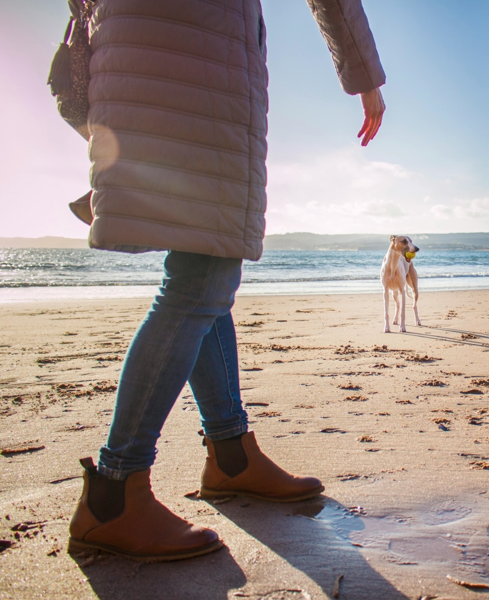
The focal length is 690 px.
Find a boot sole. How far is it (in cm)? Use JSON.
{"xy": [138, 557], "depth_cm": 120.2}
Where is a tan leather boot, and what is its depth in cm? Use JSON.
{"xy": [133, 521], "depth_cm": 122.6}
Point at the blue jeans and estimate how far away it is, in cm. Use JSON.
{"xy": [178, 361], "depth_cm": 125.3}
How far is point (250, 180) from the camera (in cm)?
125.8
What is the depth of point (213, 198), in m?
1.216
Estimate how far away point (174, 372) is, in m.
1.249
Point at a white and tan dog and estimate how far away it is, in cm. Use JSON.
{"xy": [399, 280], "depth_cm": 452.2}
